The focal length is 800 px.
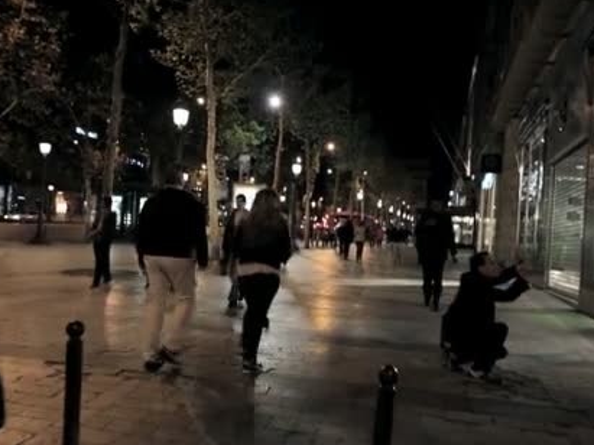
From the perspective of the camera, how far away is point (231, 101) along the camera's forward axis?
97.5ft

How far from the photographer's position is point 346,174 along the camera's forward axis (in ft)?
220

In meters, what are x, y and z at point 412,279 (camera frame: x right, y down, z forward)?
(3.00, 1.49, 20.77)

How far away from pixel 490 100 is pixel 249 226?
87.2 feet

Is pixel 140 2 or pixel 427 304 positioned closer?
pixel 427 304

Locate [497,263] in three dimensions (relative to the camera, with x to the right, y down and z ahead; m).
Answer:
(2.01, 0.41, 8.01)

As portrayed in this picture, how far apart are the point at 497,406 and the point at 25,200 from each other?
62.2 m

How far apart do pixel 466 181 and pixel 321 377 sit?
4250 centimetres

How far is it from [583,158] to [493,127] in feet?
53.6

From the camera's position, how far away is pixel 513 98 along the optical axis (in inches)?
934

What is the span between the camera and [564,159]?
16.8 metres

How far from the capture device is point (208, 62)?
77.2 feet

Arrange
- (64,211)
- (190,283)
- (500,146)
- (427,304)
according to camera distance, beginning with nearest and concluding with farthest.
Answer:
(190,283)
(427,304)
(500,146)
(64,211)

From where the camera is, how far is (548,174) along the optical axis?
1858 cm

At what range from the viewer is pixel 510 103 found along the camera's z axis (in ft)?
80.5

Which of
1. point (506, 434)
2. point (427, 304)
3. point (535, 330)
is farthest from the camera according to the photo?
point (427, 304)

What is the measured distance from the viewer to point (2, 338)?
846 centimetres

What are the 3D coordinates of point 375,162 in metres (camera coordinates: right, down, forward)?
(6.36, -4.90, 65.22)

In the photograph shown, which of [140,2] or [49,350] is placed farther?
[140,2]

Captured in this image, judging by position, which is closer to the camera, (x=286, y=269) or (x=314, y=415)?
(x=314, y=415)

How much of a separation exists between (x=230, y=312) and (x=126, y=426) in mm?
6036

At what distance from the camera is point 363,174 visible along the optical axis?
6450 cm

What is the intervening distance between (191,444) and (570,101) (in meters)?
13.1
